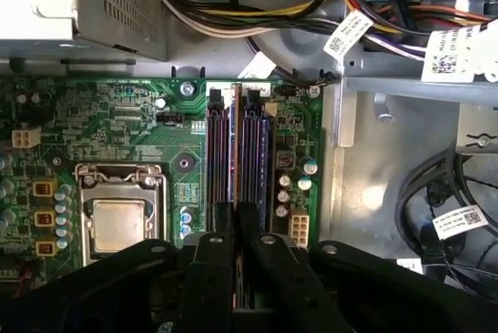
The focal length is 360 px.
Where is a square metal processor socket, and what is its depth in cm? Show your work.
Location: (118, 219)
Edges: (93, 226), (145, 226)
Apparent size = 145 - 93 = 52 px
Physical size: about 3.1 cm
Distance = focal length * physical size / apparent size = 360 * 3.1 / 52 = 21.5 cm
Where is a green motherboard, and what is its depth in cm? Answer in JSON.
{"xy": [15, 148], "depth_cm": 21.0}
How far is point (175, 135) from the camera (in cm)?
21.0
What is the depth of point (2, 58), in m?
0.207
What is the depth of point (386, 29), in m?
0.182
